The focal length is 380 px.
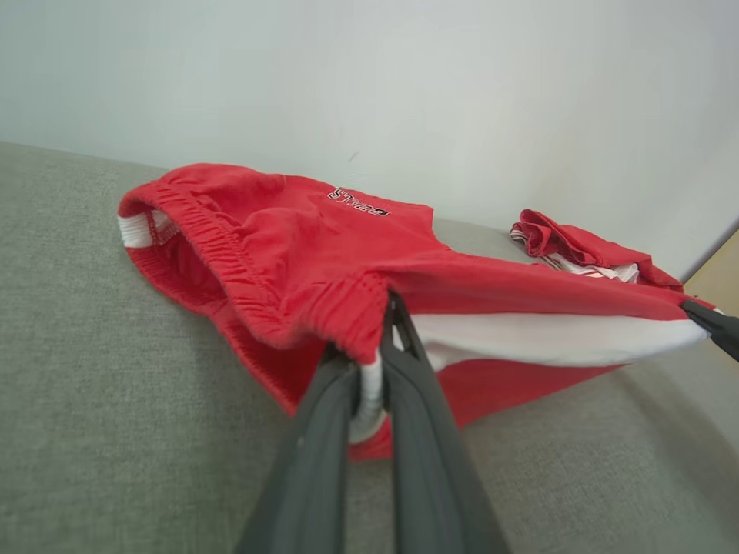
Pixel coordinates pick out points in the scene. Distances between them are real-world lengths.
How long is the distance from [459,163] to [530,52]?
0.577 ft

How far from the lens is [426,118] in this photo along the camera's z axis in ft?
1.78

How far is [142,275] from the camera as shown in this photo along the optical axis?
187 mm

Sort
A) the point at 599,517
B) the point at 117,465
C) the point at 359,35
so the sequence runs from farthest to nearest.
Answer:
the point at 359,35
the point at 599,517
the point at 117,465

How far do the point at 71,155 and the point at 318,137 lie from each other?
301 millimetres

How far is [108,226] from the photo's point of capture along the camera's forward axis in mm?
206

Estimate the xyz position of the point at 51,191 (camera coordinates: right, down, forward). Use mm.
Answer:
(-188, -51, 211)

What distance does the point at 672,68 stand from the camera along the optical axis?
0.59 metres

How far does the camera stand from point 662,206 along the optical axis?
78.6cm

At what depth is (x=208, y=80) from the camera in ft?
1.34

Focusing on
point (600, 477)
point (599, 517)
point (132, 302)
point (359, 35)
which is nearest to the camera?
point (132, 302)

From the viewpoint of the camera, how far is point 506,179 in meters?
0.64

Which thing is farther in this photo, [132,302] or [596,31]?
[596,31]

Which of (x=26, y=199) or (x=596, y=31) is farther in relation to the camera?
(x=596, y=31)

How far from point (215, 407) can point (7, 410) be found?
68 millimetres

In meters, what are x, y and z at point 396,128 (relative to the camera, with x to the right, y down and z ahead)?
(0.038, -0.211, 0.535)

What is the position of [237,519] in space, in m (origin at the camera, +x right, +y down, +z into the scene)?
(-0.045, 0.082, 0.119)

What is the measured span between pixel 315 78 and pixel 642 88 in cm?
53.8

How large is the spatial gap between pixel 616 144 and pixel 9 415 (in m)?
0.83

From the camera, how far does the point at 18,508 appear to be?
0.10 metres

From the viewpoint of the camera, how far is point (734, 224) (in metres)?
0.92

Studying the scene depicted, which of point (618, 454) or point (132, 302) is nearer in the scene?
point (132, 302)

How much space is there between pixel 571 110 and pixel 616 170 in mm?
180
